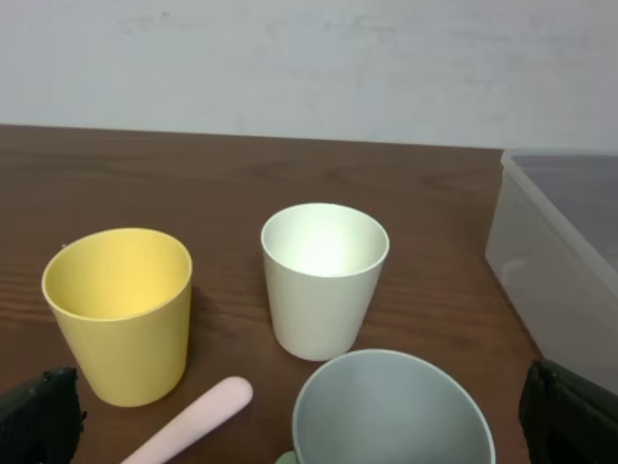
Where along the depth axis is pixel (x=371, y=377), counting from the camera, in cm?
21.2

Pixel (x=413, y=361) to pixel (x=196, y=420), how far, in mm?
132

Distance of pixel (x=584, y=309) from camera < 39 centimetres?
yep

